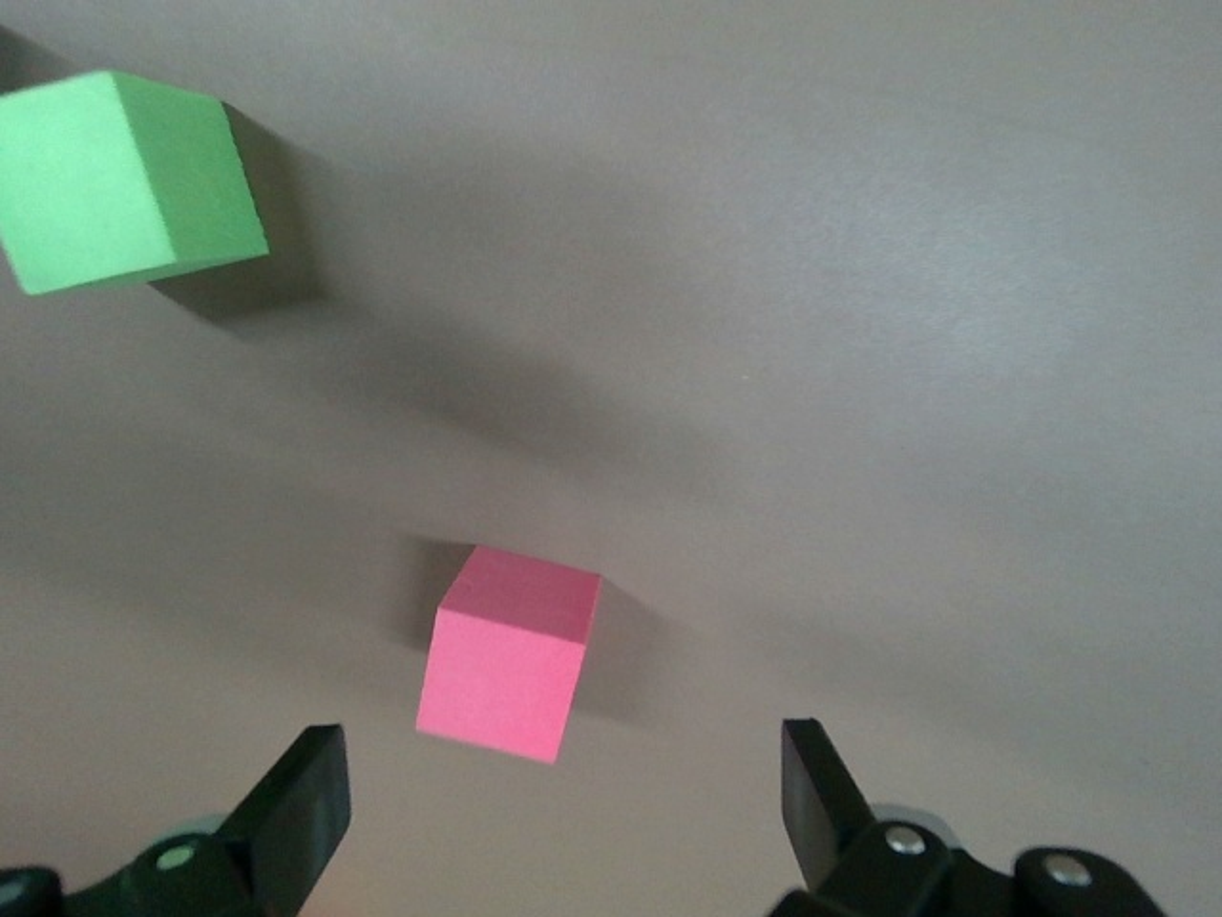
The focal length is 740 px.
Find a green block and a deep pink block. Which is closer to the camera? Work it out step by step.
Green block: at (125, 190), depth: about 24.3 cm
Deep pink block: at (516, 616), depth: about 28.9 cm
Compare the depths: 24.3 < 28.9
Answer: green block
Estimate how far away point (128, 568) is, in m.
0.361
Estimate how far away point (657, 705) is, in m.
0.360
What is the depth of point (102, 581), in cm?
36.5
